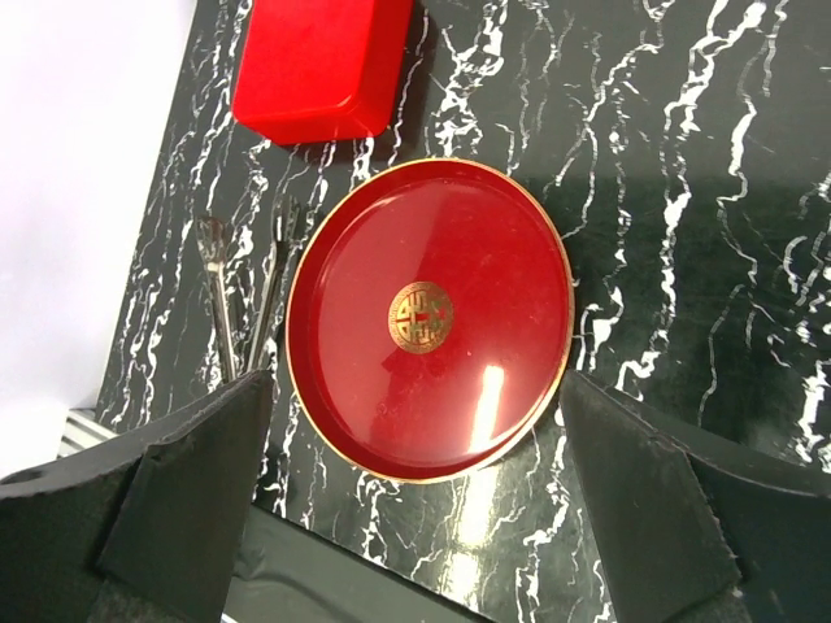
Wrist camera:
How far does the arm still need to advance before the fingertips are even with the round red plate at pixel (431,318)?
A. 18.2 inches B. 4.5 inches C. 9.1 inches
C
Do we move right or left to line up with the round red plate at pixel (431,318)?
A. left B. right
B
